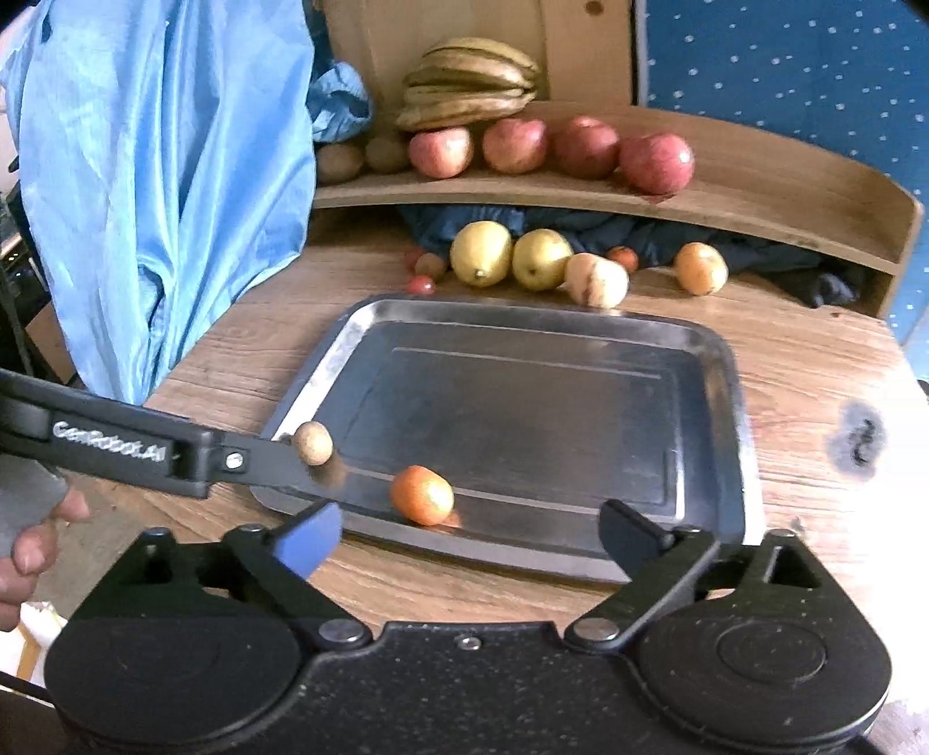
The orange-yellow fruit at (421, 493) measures 34 millimeters across.
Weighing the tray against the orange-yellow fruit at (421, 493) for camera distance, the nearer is the orange-yellow fruit.
